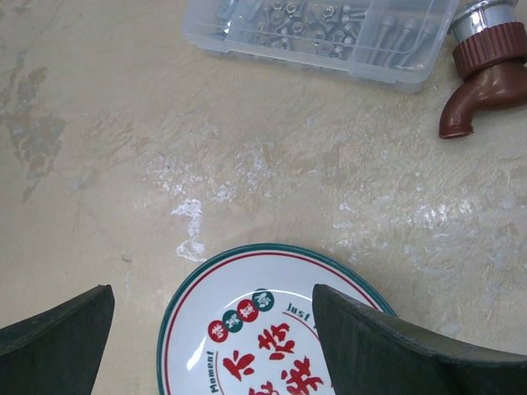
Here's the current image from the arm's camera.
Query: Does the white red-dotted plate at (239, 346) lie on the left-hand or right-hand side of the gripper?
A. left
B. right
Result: B
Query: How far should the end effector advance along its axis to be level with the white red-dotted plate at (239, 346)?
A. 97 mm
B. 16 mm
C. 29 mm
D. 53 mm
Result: D
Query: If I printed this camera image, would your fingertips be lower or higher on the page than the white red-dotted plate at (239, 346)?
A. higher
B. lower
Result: A
